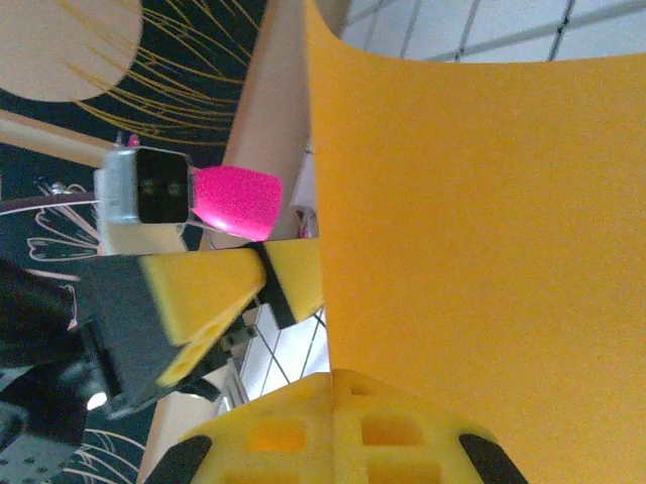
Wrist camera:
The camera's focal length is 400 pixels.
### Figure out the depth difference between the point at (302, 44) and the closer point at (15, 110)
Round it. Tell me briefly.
12 cm behind.

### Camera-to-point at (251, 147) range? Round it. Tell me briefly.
It's roughly 67 cm from the lens.

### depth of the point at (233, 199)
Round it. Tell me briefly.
The camera is 45 cm from the point at (233, 199).

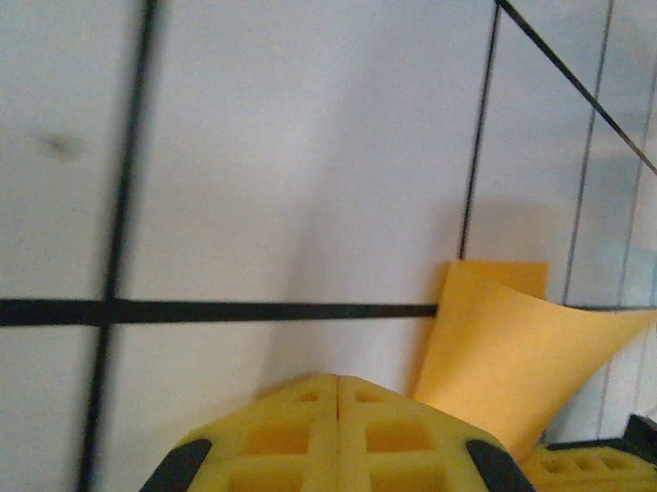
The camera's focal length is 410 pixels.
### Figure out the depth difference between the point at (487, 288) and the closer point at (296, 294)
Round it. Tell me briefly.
3 cm behind.

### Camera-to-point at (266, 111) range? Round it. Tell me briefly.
It's roughly 8 cm from the lens.

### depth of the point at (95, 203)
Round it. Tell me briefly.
The camera is 6 cm from the point at (95, 203).

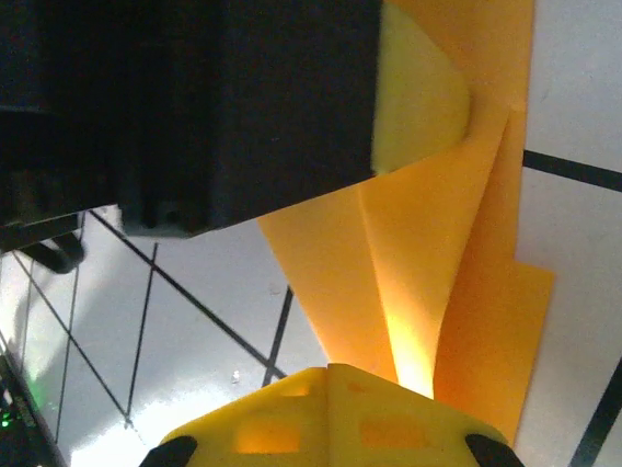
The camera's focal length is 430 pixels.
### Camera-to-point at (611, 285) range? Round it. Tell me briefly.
It's roughly 9 cm from the lens.

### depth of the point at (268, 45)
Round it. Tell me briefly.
The camera is 8 cm from the point at (268, 45).

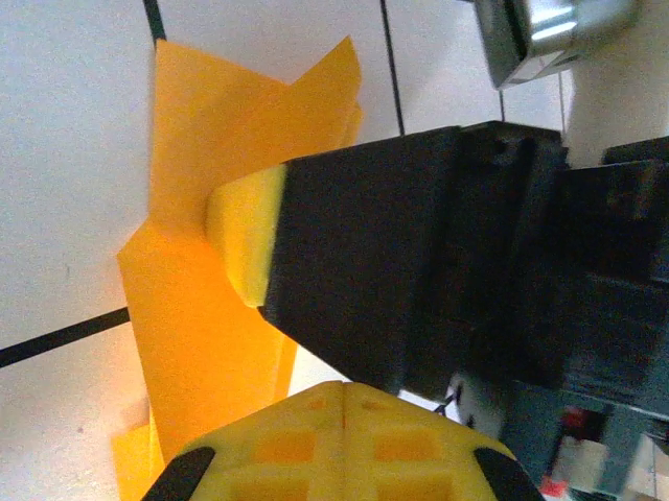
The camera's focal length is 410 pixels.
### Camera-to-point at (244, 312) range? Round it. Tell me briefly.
It's roughly 13 cm from the lens.

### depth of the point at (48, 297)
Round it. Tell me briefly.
The camera is 10 cm from the point at (48, 297).

